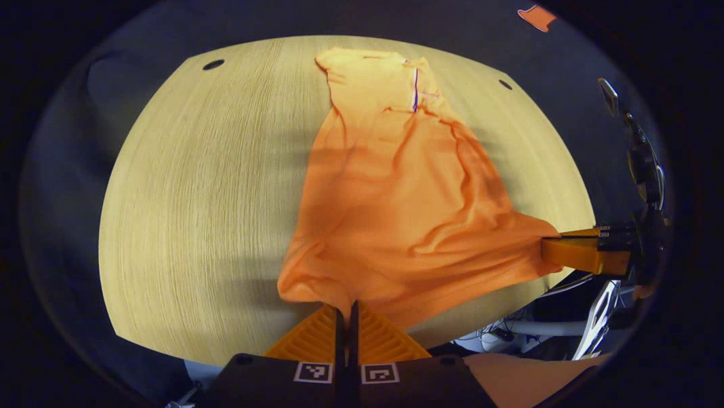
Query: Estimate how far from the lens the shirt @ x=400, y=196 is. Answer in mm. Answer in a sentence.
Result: Relative to the camera, the shirt @ x=400, y=196 sits at a depth of 226 mm.
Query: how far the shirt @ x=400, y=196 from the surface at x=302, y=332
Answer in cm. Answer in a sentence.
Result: The 3D distance between the shirt @ x=400, y=196 and the surface at x=302, y=332 comes to 17.4 cm.
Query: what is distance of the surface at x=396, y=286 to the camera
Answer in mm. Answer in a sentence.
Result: Measured from the camera, the surface at x=396, y=286 is 185 mm away.
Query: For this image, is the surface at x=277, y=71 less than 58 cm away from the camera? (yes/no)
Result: Yes
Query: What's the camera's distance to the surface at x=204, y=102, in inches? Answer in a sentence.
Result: Looking through the camera, the surface at x=204, y=102 is about 10.0 in away.
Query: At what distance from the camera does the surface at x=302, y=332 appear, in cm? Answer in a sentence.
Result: Seen from the camera, the surface at x=302, y=332 lies at a depth of 9.7 cm.
